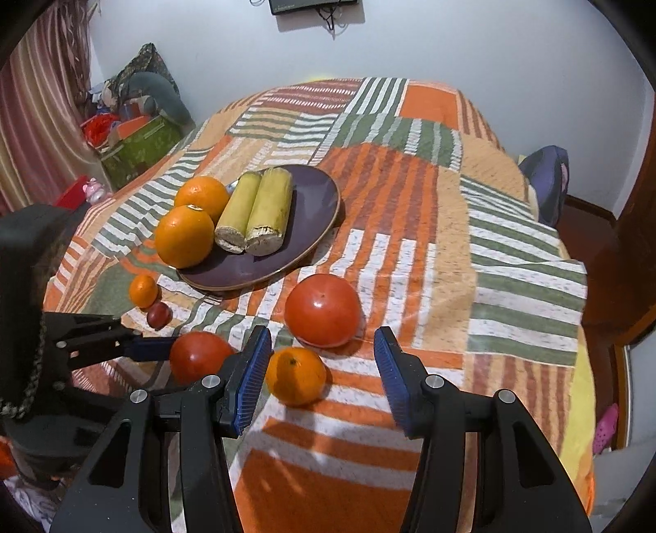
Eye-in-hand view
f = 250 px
Is point (199, 160) farther from the camera than the striped patchwork blanket at (410, 213), or is it the other way around? Reply in plain English. Point (199, 160) is the farther one.
Is the dark plate at (315, 197) farther from the camera than point (347, 90), or is it the other way around? Reply in plain English. Point (347, 90) is the farther one.
Is point (236, 274) farther from the camera than point (128, 278), or is it the other way around? Reply in plain English. Point (128, 278) is the farther one.
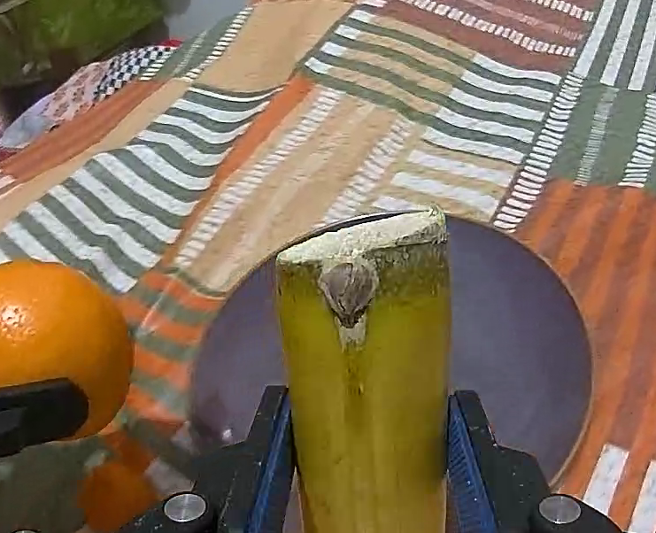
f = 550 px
Is the cloth-covered table at (648, 219) farther from the camera than point (577, 475), or is it the other way around? Reply in plain English. The cloth-covered table at (648, 219) is the farther one.
Is the plate at (515, 343) farther from the camera than point (125, 4), or is it the other way around? Reply in plain English. Point (125, 4) is the farther one.
Is point (63, 198) farther from the camera than point (574, 383), or is it the other way around? Reply in plain English. Point (63, 198) is the farther one.
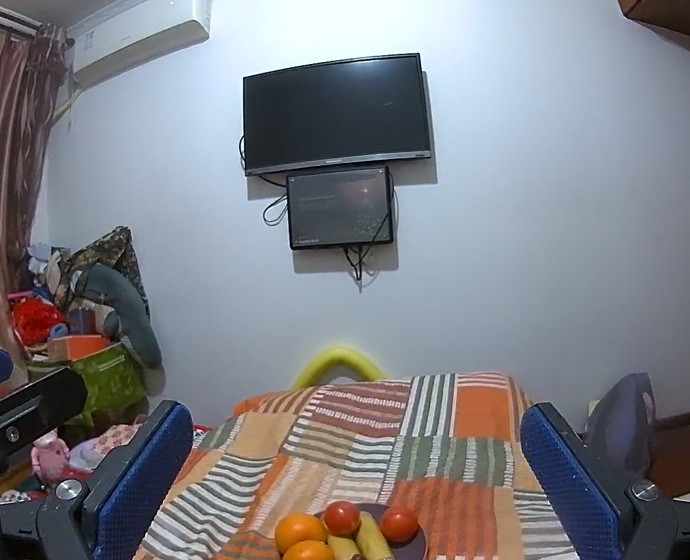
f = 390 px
Is point (331, 539) farther from the camera than the patchwork-covered table at (366, 449), or is it the other way around? Reply in plain English. The patchwork-covered table at (366, 449) is the farther one.
Is point (148, 241) farther from the camera than the bag at (623, 430), or is it the other way around? Reply in plain English. Point (148, 241) is the farther one.
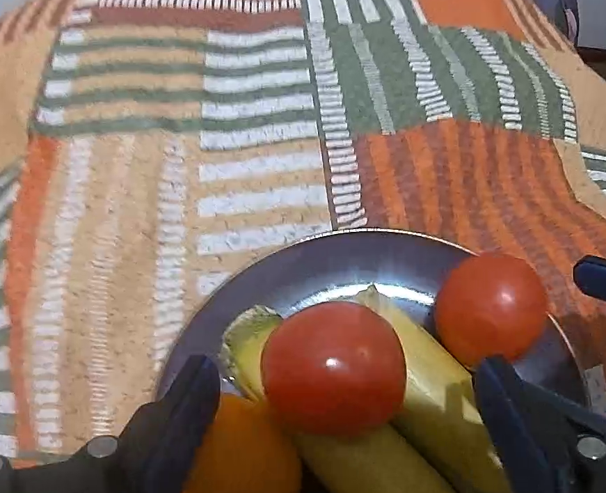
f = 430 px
Is the patchwork bedspread at (244, 113) farther from the camera than the dark purple plate at (348, 253), or is it the other way around? Reply in plain English. The patchwork bedspread is the farther one.
Is point (507, 260) farther from the camera than point (277, 153), or is it the other way around? Reply in plain English. Point (277, 153) is the farther one.
